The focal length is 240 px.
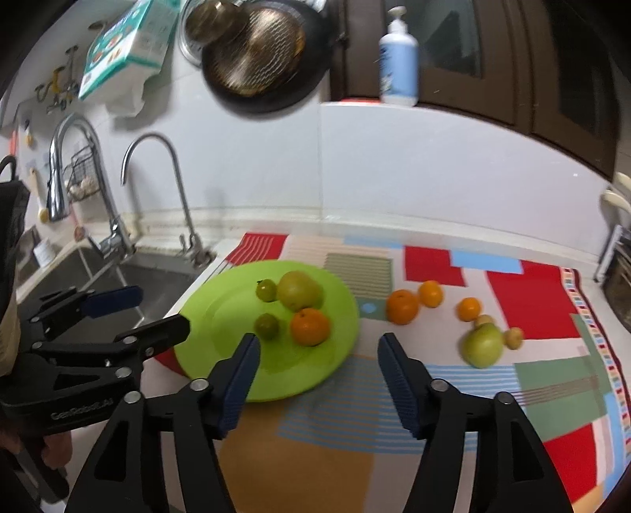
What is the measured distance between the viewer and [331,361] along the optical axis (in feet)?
0.73

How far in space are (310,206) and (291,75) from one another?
0.762ft

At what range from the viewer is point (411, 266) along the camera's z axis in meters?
0.37

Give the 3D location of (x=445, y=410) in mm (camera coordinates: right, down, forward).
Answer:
(40, 44, 60)

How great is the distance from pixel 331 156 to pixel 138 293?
336 millimetres

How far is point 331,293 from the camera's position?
30.7 centimetres

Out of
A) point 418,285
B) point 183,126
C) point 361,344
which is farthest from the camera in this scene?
point 183,126

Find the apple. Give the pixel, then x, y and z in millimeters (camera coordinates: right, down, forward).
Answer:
(482, 344), at (165, 73, 196)

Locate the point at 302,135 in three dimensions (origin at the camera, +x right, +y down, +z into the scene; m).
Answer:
(-0.027, -0.222, 0.352)

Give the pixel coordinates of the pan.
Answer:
[256,55]

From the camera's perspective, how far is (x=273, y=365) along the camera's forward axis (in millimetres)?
232

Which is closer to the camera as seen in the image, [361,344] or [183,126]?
[361,344]

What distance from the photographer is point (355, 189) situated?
0.39m

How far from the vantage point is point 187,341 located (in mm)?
240

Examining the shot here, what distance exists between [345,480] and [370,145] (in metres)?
0.42

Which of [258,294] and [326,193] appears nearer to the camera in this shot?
[258,294]

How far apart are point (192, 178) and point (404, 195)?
0.42 m

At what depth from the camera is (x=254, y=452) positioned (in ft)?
0.52

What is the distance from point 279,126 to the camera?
34.9 centimetres
